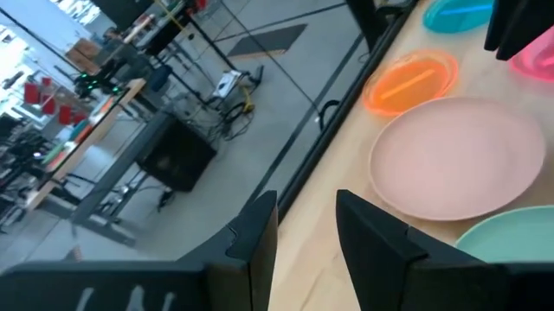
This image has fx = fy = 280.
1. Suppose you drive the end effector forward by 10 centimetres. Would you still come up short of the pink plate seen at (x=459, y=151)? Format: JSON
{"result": true}
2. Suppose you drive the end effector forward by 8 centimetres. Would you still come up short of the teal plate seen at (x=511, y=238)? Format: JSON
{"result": true}
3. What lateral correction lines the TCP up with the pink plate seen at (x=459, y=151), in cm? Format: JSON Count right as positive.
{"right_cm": 23.2}
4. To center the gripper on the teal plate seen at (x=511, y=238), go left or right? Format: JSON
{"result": "right"}
